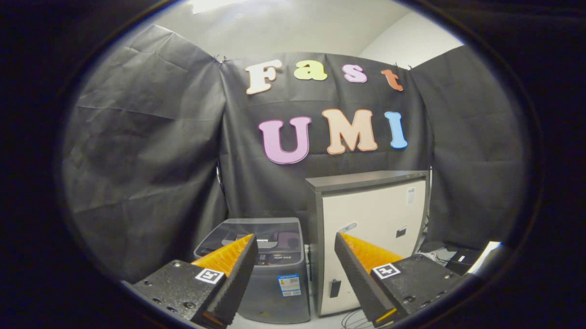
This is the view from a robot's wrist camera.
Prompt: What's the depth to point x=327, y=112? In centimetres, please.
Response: 74.7 cm

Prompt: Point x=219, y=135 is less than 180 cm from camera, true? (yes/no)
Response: yes

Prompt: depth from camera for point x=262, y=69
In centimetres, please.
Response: 76.6 cm

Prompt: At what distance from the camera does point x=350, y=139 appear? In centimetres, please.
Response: 73.4 cm

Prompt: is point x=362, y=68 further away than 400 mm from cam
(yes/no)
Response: yes

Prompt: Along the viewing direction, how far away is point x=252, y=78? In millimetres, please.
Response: 760 mm

